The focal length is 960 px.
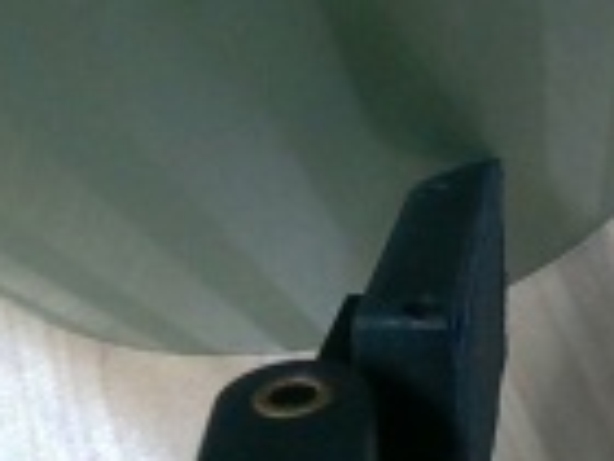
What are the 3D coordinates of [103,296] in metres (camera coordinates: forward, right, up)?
(0.127, -0.024, -0.008)

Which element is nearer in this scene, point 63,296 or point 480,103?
point 480,103

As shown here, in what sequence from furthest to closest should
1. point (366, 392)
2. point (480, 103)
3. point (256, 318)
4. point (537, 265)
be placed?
point (537, 265)
point (256, 318)
point (480, 103)
point (366, 392)

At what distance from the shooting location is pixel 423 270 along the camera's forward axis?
80 millimetres

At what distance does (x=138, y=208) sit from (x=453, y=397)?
0.163 ft

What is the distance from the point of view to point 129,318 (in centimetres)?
13.7

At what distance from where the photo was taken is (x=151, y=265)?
12.2 centimetres

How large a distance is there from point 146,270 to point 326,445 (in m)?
0.060

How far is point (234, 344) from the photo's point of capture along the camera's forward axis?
13.8cm

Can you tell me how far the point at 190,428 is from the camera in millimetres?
144

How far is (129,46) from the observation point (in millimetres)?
92

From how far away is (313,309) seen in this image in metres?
0.119

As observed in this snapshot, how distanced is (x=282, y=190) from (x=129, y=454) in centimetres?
5.1

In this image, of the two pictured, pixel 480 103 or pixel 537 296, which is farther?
pixel 537 296

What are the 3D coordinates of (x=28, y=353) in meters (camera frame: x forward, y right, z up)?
(0.157, -0.040, -0.018)

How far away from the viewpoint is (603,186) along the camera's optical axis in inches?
5.18

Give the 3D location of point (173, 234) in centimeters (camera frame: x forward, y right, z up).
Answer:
(11.7, -1.4, 0.0)

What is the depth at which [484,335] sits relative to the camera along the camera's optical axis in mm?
86

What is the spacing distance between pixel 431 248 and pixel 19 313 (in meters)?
0.095

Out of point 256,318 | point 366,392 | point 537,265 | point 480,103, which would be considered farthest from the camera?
point 537,265
